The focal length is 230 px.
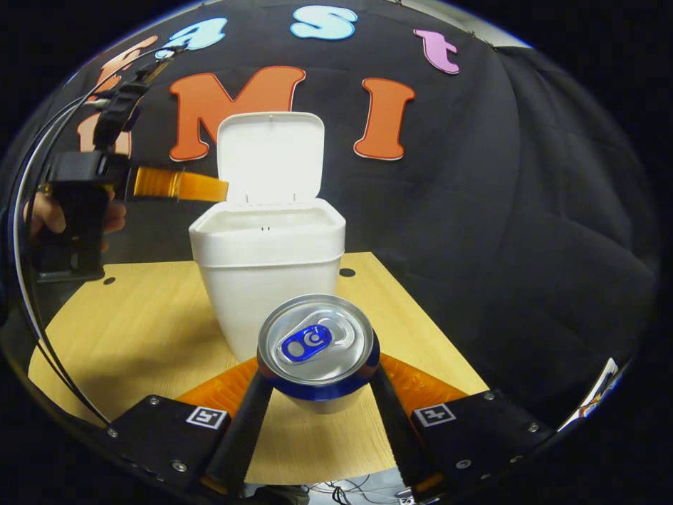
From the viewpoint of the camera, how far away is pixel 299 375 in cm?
8.9

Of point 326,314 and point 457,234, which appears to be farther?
point 457,234

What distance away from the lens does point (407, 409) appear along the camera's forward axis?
74 millimetres

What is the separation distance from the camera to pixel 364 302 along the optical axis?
1.765 feet

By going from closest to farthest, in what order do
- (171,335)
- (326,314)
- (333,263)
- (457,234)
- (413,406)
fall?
(413,406) → (326,314) → (333,263) → (171,335) → (457,234)

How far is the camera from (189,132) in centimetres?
40.7

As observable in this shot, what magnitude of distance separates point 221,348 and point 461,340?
88.1 centimetres

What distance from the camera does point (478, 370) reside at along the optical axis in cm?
68.8

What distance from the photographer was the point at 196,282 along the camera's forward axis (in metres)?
0.560

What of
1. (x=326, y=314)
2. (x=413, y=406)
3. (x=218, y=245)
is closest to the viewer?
(x=413, y=406)

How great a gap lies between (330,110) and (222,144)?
305mm

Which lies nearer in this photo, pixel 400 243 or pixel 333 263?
pixel 333 263

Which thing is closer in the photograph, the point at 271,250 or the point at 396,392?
the point at 396,392

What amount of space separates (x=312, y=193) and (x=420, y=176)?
39.0 cm

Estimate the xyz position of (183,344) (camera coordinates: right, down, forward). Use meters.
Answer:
(-0.300, 0.207, 0.342)

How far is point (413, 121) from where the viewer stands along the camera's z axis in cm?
50.8

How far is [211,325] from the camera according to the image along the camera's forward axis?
16.29 inches

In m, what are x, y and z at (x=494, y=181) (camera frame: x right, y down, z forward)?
(0.548, -0.278, 0.608)

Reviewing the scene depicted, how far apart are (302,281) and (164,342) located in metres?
0.352

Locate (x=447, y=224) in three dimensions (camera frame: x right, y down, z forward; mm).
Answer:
(369, -108, 687)

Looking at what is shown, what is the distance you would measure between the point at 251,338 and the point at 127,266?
2.319ft

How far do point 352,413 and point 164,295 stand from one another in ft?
1.837

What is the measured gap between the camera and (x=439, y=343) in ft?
1.328
